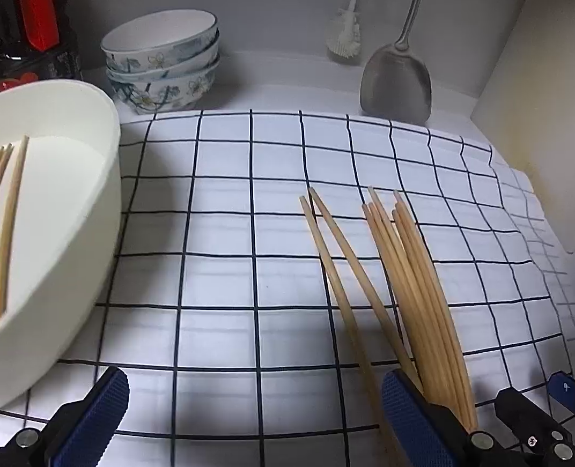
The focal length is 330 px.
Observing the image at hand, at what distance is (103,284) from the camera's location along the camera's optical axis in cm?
18.8

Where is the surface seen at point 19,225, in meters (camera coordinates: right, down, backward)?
(-0.192, -0.013, -0.180)

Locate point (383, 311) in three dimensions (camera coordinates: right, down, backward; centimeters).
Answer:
(6.5, 5.0, -20.9)

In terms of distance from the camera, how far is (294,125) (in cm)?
30.0

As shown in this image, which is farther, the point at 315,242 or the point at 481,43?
the point at 481,43

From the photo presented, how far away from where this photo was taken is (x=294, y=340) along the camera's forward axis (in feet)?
0.620

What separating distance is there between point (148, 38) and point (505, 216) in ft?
1.382

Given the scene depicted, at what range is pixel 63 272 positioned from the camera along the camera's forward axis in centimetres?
11.6

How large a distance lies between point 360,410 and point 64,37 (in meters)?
0.406

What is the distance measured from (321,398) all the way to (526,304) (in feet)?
0.702

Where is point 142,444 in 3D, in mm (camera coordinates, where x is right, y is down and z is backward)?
(-74, 108, -133)

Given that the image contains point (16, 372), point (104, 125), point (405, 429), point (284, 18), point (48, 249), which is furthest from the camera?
point (284, 18)

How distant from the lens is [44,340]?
0.385ft

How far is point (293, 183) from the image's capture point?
0.898 ft

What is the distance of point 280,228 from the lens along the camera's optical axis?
242mm

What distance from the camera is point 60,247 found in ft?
0.363

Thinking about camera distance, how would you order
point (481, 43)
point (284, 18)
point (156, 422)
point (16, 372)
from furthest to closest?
point (481, 43) > point (284, 18) > point (156, 422) > point (16, 372)

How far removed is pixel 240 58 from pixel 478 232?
13.05 inches

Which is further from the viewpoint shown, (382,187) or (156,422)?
(382,187)

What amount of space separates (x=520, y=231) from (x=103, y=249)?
0.378 m

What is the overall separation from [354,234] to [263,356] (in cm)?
11.9

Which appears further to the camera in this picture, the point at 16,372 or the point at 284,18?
the point at 284,18

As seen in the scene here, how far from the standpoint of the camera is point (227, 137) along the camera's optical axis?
0.282 meters
